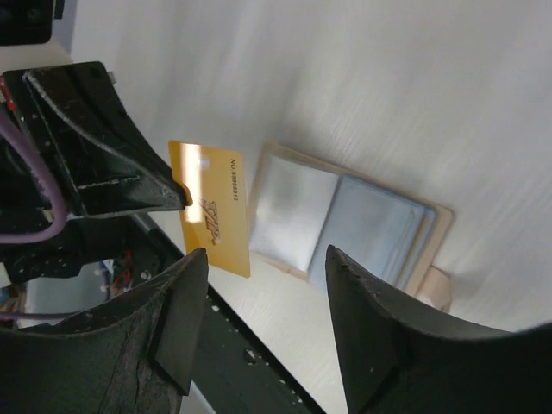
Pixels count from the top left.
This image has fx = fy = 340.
What is the direct line distance between point <365, 64> and point <147, 317>? Give it in centimetres. Round it. 24cm
Camera-to-point <191, 131> range? Give it in centimetres. Round it. 37cm
Guess how far point <203, 137> is from the lens. Give it in centimetres. Round it. 36cm
closer one? point <128, 301> / point <280, 373> point <128, 301>
